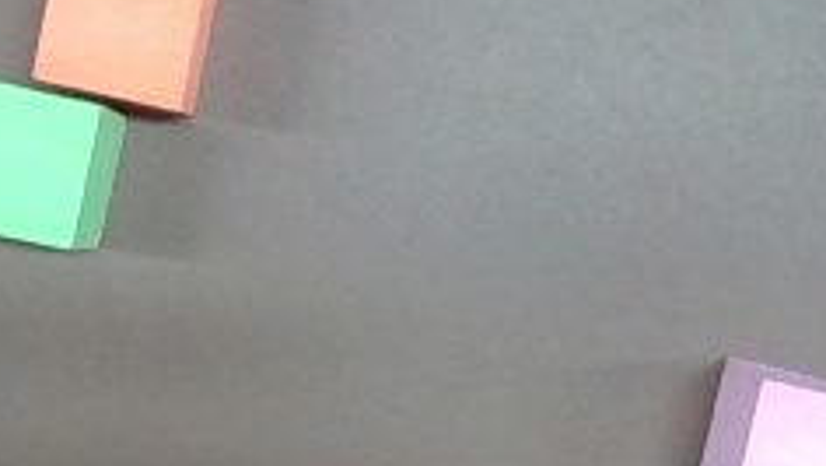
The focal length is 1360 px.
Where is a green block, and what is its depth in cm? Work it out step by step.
Position in the image: (26, 155)
Edge pixels: (10, 235), (41, 92)
Span in pixels = sqrt((41 - 10)^2 + (235 - 92)^2) = 146 px
Physical span: about 5.9 cm
Depth = focal length * physical span / span in pixels = 1360 * 5.9 / 146 = 55.0 cm
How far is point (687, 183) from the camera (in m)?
0.599
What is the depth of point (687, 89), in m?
0.595
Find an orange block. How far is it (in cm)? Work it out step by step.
Position in the image: (134, 5)
Edge pixels: (46, 4), (207, 37)
Span in pixels = sqrt((207 - 46)^2 + (37 - 4)^2) = 164 px
Physical span: about 6.5 cm
Depth = focal length * physical span / span in pixels = 1360 * 6.5 / 164 = 53.9 cm
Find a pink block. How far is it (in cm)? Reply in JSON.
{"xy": [796, 464], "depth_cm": 54.7}
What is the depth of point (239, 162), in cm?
59.9
